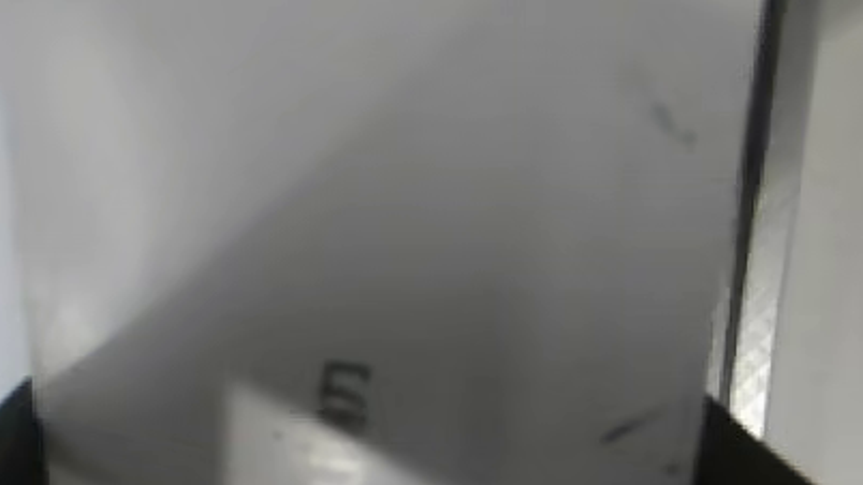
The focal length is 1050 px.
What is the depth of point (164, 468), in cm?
9.7
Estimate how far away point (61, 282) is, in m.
0.091
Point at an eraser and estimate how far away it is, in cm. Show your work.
Location: (381, 168)
Opposite edges: (26, 253), (728, 253)
Size in pixels = 728 − 26 = 702 px
Real size ≈ 5.9 cm
Distance from the camera = focal length × real size ÷ size in pixels = 1050 × 5.9 ÷ 702 = 8.8 cm
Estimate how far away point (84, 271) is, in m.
0.090
